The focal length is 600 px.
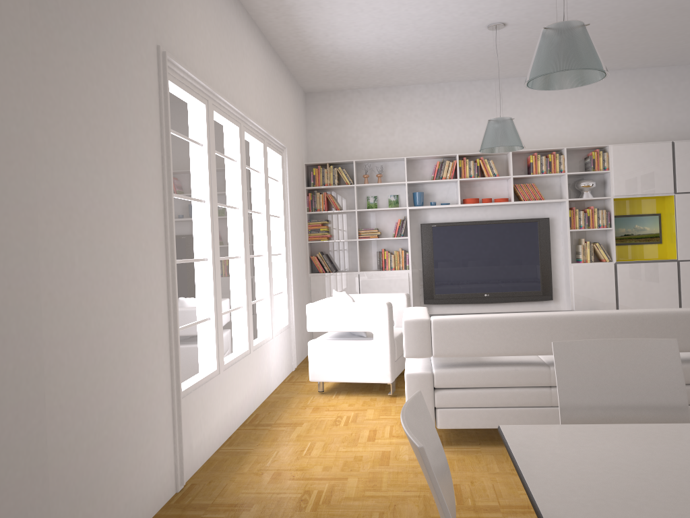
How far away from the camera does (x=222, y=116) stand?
4536mm

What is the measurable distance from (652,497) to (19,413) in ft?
5.77

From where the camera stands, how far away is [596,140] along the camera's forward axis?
7.83 metres

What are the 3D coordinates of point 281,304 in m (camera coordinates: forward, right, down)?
(6.46, -0.68, 0.63)

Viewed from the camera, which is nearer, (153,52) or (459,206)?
(153,52)

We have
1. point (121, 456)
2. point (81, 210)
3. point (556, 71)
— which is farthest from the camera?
point (556, 71)

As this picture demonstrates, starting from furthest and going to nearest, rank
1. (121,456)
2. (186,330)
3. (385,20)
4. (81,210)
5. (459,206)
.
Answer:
(459,206) → (385,20) → (186,330) → (121,456) → (81,210)

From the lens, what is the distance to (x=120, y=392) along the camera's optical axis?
2791mm

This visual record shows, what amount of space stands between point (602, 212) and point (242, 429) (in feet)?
17.4

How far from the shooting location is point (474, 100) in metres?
8.01

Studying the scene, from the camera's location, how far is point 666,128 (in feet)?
25.4

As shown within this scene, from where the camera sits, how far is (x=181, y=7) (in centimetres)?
378

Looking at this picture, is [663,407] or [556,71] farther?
[556,71]

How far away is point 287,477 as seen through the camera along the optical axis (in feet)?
11.5

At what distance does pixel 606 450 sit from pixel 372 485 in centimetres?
189

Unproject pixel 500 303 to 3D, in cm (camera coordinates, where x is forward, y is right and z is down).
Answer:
(789, 205, 76)

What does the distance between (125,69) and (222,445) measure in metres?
2.57

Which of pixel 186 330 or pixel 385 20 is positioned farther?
pixel 385 20

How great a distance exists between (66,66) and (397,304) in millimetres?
4285

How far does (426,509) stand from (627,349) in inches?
52.4

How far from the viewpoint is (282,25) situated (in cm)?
574

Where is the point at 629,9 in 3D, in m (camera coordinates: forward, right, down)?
(5.73, 2.72, -2.27)

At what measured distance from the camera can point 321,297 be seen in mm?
7861
